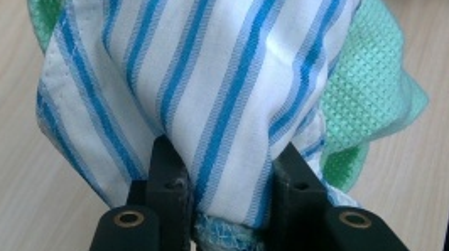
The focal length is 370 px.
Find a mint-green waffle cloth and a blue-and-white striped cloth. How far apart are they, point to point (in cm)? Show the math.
Mint-green waffle cloth: at (375, 100), depth ≈ 10.6 cm
Blue-and-white striped cloth: at (198, 37), depth ≈ 8.3 cm
Difference in the image plane ≈ 5.4 cm
Depth difference = 10.6 - 8.3 = 2.3 cm
Total distance = sqrt(difference in the image plane^2 + depth difference^2) = sqrt(5.4^2 + 2.3^2) = 5.9 cm
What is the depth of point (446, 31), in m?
0.329
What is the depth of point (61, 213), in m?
0.258
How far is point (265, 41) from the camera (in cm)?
8.2
